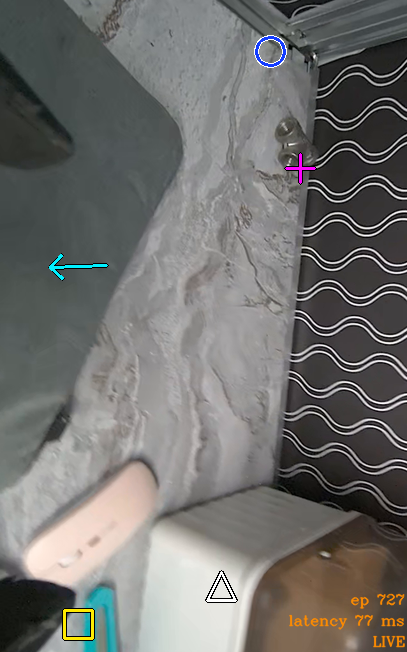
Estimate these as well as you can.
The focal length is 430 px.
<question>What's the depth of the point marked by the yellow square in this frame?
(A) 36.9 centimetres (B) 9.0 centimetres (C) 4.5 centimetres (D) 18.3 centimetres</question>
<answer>A</answer>
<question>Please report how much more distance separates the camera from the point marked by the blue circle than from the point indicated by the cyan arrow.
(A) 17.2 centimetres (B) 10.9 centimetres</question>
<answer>A</answer>
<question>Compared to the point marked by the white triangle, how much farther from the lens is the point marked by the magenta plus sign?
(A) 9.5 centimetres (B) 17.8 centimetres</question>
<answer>B</answer>
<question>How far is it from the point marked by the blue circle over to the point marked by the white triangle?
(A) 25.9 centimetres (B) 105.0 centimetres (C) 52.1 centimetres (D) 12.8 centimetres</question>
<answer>C</answer>
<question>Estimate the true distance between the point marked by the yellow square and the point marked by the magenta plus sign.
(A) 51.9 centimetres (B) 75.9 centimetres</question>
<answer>A</answer>
